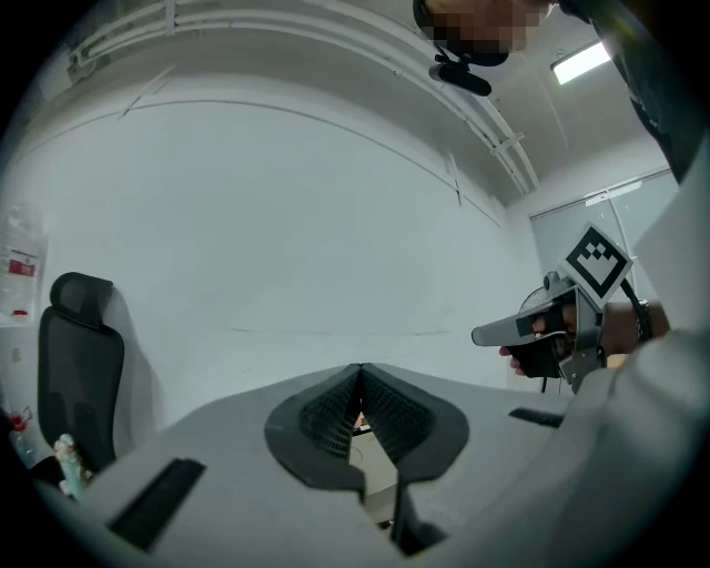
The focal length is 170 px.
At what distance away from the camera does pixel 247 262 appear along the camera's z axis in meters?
0.529

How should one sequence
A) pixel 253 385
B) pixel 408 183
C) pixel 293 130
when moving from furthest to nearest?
1. pixel 408 183
2. pixel 293 130
3. pixel 253 385

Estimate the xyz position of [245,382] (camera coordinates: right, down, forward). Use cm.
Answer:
(-37.8, 34.4, 45.7)

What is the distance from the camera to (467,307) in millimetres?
1003

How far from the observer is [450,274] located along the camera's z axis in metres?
0.972

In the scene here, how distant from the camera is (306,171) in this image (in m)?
0.678

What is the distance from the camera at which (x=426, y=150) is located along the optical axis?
120.0 cm

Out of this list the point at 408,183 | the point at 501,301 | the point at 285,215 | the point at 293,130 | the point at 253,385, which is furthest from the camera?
the point at 501,301

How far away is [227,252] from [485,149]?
3.040 metres

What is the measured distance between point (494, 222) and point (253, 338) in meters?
2.317

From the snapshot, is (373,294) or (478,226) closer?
(373,294)

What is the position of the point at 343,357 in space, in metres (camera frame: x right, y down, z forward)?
(-0.052, 0.298, 0.616)

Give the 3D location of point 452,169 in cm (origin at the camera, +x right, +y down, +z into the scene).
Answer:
(91.7, -108.4, 130.5)

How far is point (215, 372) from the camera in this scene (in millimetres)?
421

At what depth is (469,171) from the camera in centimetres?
155.3

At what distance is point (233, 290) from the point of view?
49.4cm

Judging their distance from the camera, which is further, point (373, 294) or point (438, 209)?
point (438, 209)

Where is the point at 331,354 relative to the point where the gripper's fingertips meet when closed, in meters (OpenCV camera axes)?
(-0.105, 0.223, 0.488)

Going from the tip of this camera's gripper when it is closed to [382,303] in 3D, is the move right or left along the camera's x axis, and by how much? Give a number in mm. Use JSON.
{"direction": "right", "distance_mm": 104}

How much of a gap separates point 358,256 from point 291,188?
421 mm

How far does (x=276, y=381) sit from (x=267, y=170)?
848mm

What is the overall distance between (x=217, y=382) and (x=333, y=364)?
419 mm

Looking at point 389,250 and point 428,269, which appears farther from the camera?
point 428,269

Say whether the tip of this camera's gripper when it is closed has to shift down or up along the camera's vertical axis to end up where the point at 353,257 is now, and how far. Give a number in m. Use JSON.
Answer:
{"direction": "up", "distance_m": 0.154}

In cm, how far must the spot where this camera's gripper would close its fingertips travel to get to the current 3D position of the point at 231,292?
57.7

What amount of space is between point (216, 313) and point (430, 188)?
1.404m

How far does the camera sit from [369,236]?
75.8cm
